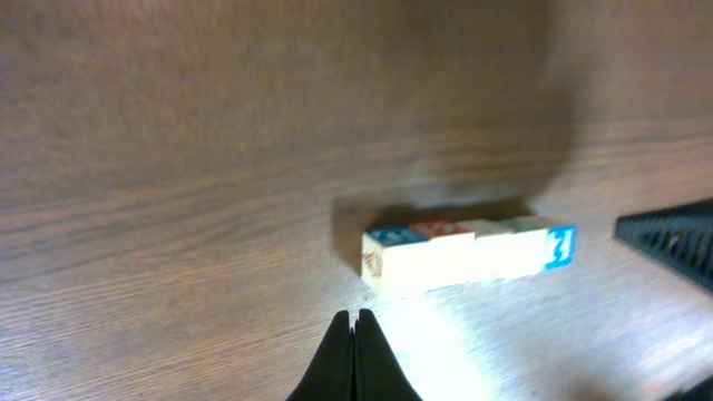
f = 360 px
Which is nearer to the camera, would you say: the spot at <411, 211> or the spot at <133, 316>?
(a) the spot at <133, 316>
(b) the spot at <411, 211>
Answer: a
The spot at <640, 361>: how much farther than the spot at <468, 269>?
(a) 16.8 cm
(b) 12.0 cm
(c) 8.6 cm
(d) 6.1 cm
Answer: a
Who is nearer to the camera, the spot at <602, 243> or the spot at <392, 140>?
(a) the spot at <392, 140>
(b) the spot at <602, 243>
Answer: a
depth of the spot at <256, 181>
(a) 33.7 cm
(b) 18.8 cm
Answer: b
